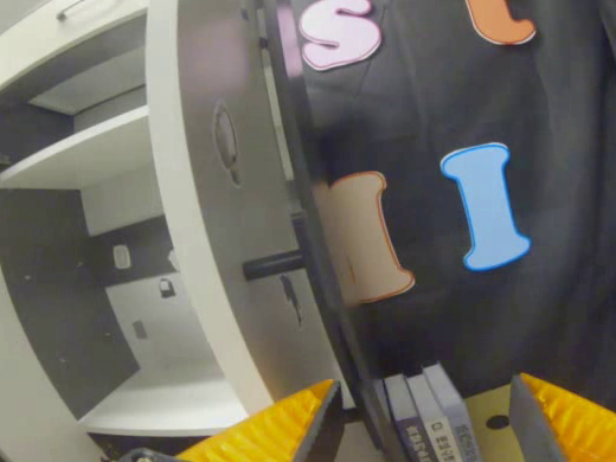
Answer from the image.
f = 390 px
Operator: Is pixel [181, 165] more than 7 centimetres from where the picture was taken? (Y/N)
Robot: Y
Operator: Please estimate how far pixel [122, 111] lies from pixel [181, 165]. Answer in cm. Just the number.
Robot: 52.6
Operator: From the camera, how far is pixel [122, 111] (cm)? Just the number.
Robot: 52.7
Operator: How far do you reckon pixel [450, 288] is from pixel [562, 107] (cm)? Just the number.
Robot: 42.6
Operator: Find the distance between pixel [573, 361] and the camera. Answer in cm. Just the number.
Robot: 58.4
